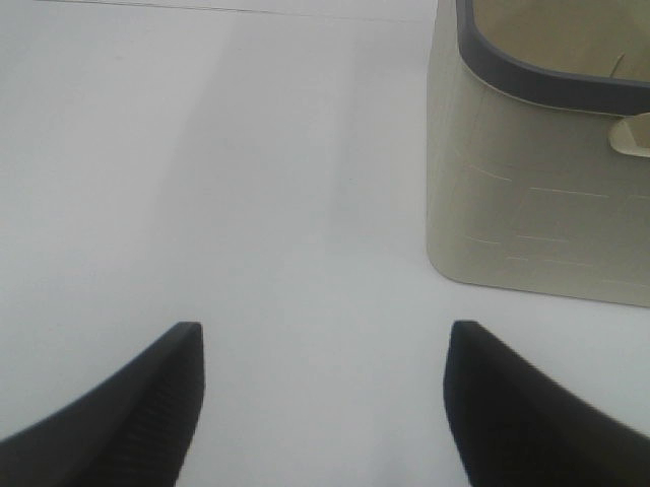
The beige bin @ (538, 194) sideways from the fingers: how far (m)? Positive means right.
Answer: +0.143
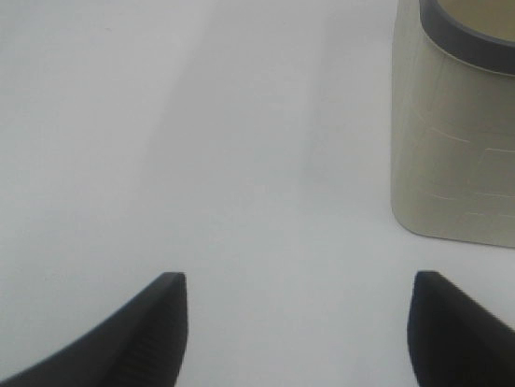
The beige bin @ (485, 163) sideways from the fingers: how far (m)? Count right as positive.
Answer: +0.140
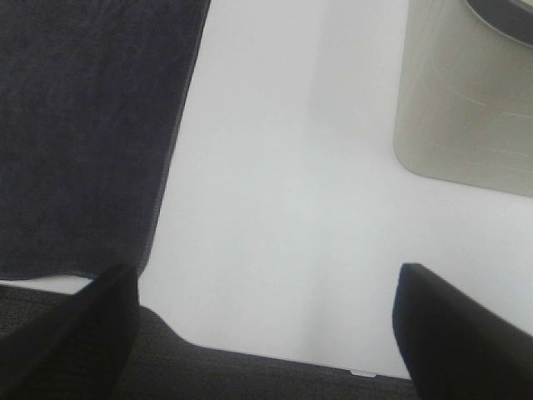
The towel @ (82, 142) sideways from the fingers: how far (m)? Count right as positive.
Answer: -0.170
